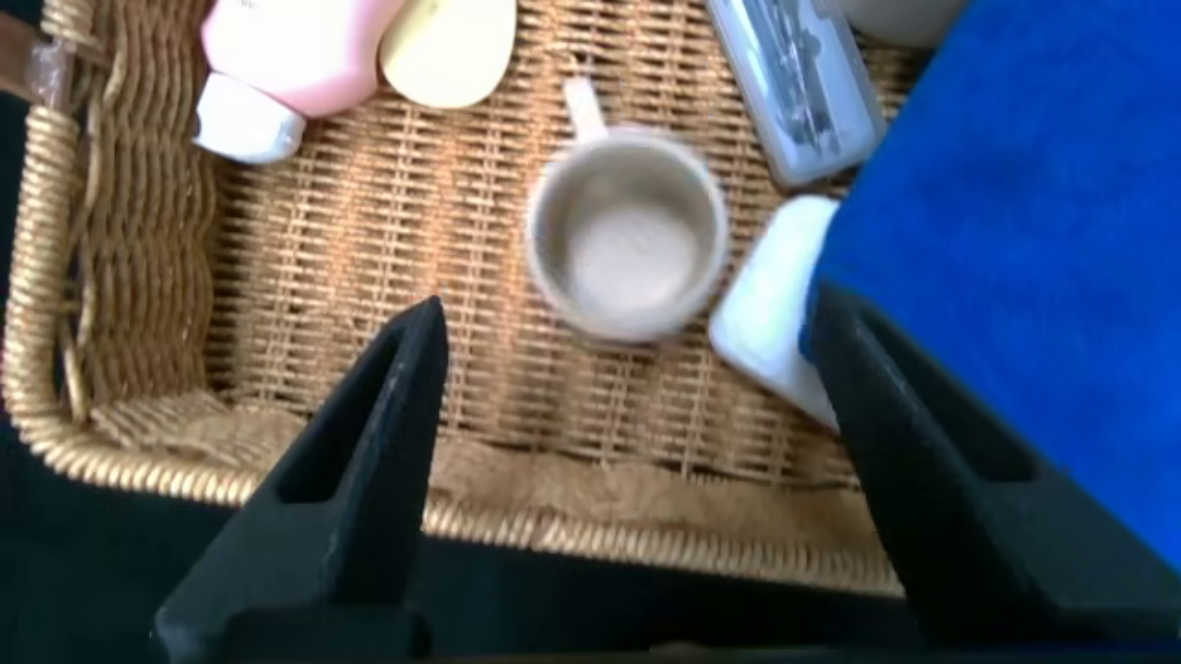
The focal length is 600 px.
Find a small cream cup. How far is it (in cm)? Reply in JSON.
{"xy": [624, 224], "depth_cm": 20.0}
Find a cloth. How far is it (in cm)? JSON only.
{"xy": [1002, 238], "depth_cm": 14.0}
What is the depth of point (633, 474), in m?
0.193
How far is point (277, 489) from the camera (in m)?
0.076
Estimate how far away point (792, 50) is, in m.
0.188
